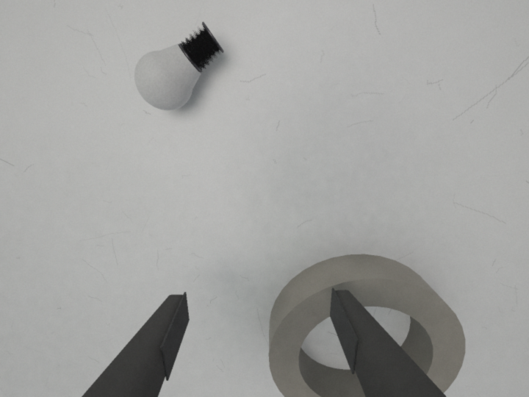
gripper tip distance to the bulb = 11cm
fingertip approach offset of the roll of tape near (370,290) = 1cm
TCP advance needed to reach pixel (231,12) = 4cm
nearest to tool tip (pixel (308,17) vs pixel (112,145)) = pixel (112,145)
